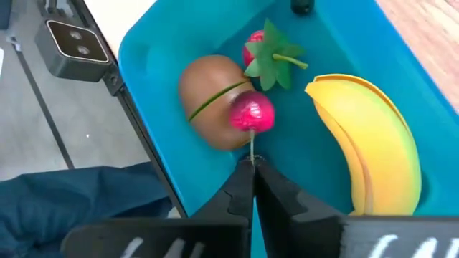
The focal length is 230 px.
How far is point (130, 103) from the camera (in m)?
0.236
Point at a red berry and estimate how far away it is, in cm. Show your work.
Position in the image: (252, 114)
Opposite edges: (231, 108), (274, 114)
Size in pixels = sqrt((274 - 231)**2 + (114 - 108)**2) = 43 px
True size ~ 2.3 cm
Distance from the camera = focal length * true size / size in pixels = 230 * 2.3 / 43 = 12.3 cm
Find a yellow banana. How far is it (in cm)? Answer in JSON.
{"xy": [362, 118], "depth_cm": 12.1}
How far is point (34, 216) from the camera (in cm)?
55.8
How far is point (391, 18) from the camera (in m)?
0.140
